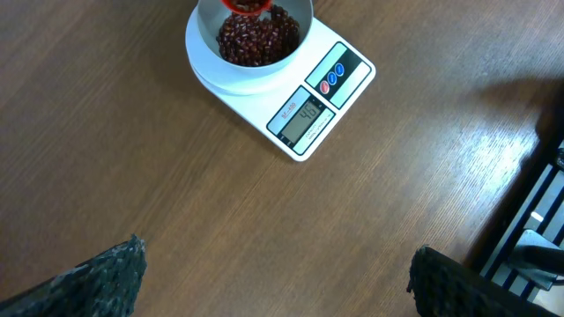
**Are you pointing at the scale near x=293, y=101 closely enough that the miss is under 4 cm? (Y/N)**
Y

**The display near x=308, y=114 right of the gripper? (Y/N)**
Y

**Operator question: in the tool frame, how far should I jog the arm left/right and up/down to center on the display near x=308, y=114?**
right: 32 mm and down: 30 mm

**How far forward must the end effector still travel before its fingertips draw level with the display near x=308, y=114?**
roughly 261 mm

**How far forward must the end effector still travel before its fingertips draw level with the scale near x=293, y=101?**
roughly 267 mm

